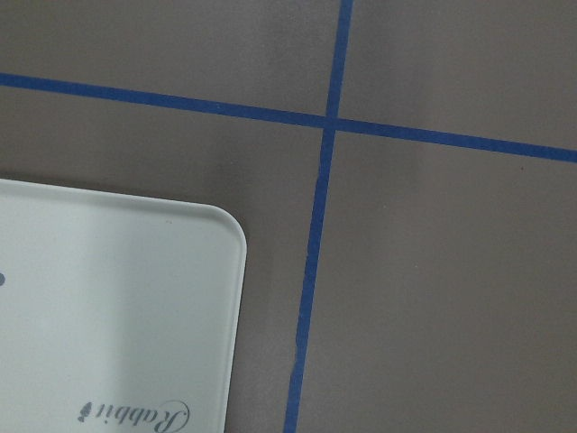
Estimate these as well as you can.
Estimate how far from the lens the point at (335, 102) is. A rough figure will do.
34 centimetres

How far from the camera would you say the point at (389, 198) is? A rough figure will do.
35 centimetres

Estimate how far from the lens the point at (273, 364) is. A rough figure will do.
34 centimetres

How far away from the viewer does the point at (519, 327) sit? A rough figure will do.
35 centimetres

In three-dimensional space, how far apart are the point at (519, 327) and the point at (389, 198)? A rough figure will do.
15 centimetres

